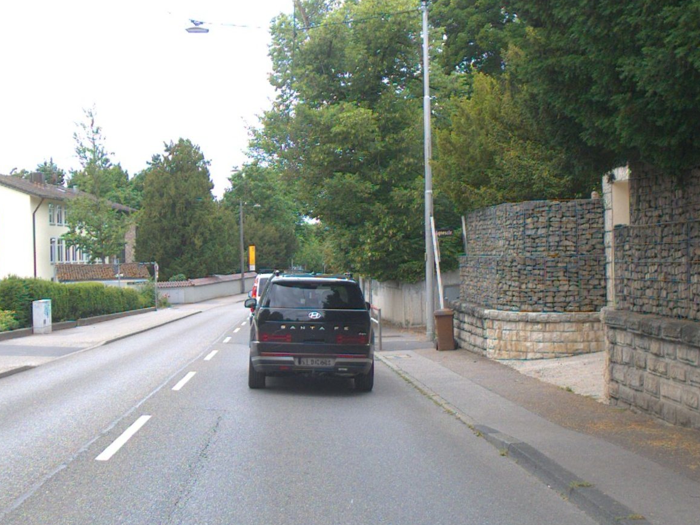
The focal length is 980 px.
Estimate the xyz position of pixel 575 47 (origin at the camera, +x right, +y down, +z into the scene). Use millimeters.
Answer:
(2155, -1966, 9573)

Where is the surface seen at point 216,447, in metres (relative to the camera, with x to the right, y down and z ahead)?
(-1.28, 1.69, 9.31)

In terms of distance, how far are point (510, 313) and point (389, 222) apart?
45.3 feet

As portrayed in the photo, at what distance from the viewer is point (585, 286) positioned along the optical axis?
1859cm

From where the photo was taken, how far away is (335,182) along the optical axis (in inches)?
1265

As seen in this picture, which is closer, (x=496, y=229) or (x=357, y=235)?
(x=496, y=229)

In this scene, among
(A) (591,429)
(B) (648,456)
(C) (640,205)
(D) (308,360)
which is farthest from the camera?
(D) (308,360)

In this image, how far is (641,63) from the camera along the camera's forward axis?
26.0 feet

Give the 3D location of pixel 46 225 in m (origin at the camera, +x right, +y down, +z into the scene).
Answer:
(-24.04, -2.84, 76.10)

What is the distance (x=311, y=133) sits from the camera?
32753mm

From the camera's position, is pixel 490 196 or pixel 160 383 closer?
pixel 160 383

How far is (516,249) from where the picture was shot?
63.7 ft

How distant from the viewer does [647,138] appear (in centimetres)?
857

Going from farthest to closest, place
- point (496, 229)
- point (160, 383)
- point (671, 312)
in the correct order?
1. point (496, 229)
2. point (160, 383)
3. point (671, 312)

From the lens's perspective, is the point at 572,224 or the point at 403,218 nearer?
the point at 572,224

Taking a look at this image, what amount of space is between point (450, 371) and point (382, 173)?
53.6 ft

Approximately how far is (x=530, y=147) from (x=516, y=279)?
274 centimetres

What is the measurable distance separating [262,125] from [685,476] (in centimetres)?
3042

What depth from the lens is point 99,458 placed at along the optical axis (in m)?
8.38

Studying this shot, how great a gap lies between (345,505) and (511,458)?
2.65 meters

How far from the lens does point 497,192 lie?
21.4m

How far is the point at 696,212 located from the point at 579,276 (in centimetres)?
769

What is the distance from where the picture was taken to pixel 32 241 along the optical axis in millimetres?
73037
